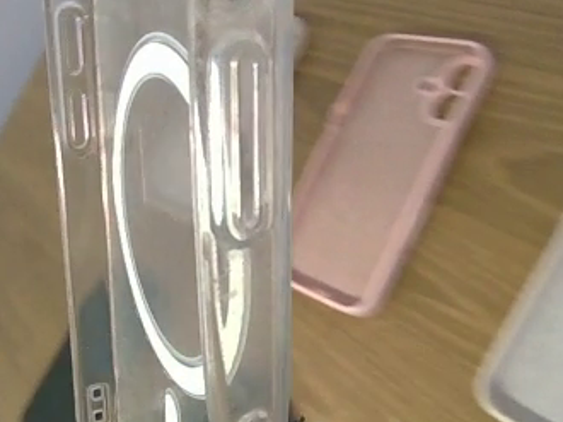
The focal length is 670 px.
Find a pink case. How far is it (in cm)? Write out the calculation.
Location: (406, 106)
Opposite edges: (316, 297), (436, 38)
Size in pixels = √((436 − 316)² + (297 − 38)²) = 285 px
Actual size ≈ 15.3 cm
Distance = focal length × actual size ÷ size in pixels = 670 × 15.3 ÷ 285 = 36.0 cm
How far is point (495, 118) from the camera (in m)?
0.325
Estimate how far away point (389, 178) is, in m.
0.349
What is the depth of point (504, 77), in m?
0.330
